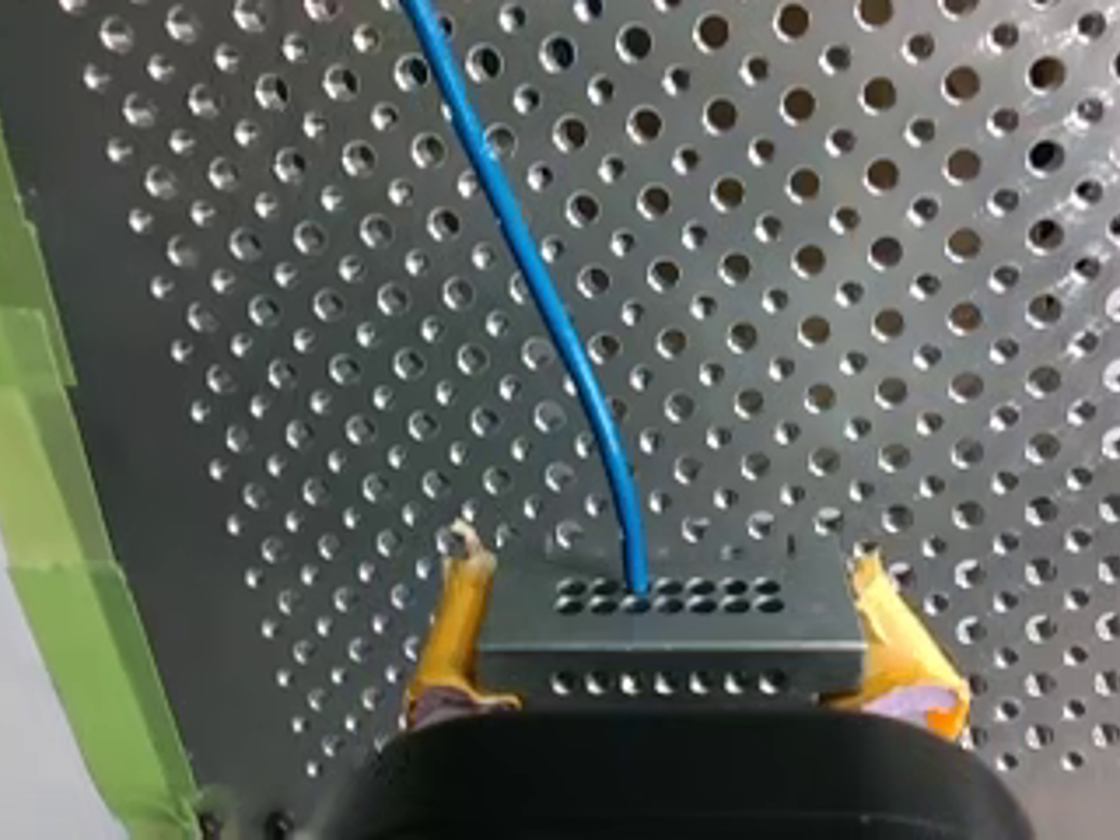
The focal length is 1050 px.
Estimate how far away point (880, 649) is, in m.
0.114
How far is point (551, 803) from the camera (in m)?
0.076
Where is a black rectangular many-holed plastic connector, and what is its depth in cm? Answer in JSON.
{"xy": [743, 638], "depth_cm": 11.0}
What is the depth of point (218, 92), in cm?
28.9
